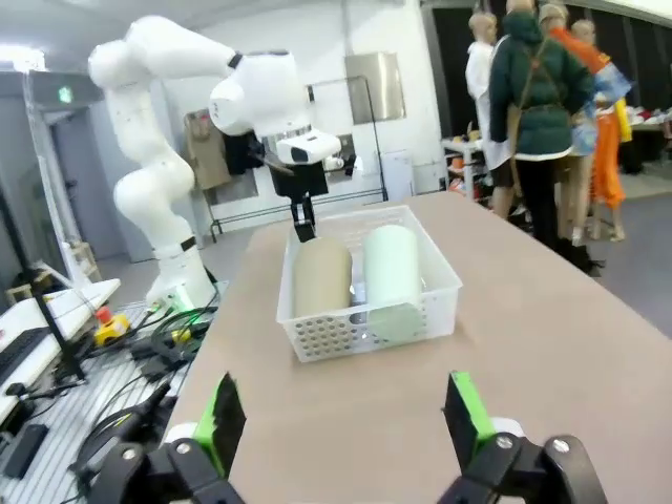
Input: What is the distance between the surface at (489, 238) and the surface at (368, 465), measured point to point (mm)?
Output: 521 mm
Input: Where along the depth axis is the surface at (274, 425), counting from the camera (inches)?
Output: 14 in
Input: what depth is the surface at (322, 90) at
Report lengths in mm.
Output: 3709 mm
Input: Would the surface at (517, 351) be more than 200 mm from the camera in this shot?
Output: yep
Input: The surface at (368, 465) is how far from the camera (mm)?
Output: 300 mm
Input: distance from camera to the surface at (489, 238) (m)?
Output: 0.69 m
